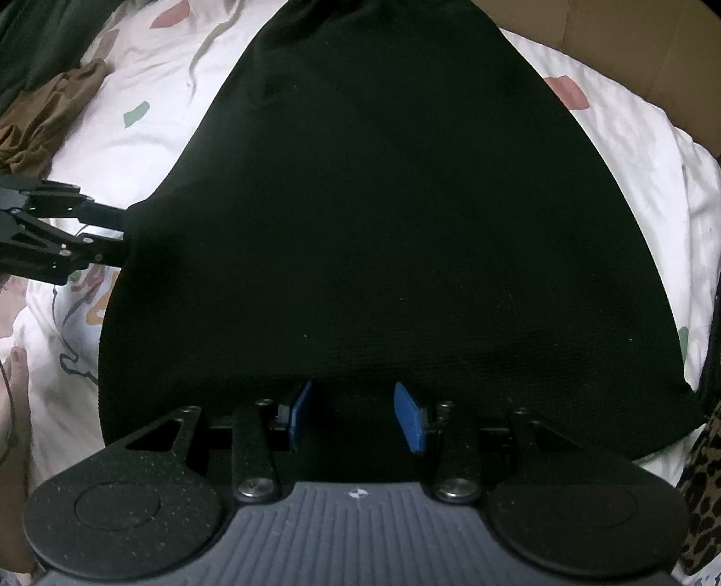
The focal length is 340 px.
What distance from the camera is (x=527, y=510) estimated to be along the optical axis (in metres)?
0.047

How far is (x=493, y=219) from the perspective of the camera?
19.3cm

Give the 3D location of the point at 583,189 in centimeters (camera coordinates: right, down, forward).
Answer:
(15.3, -7.3, 19.1)

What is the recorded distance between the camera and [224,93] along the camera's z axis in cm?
26.8

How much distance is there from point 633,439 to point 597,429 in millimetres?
28

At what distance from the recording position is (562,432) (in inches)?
2.96

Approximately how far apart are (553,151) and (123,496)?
28.3cm

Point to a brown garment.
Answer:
(47, 120)

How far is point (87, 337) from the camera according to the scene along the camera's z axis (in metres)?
0.206

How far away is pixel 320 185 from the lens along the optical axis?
0.692ft

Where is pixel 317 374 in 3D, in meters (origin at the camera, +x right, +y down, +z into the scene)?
(-0.020, 0.039, 0.158)

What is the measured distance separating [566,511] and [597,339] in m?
0.148

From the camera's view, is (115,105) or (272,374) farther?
(115,105)

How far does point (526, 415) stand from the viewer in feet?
0.287

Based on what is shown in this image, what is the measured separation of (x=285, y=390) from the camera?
0.151m

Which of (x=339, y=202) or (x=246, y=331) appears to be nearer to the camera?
(x=246, y=331)

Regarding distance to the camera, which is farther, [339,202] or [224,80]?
[224,80]

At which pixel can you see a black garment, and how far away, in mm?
(387, 217), 198 mm

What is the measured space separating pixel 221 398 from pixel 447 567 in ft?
0.457
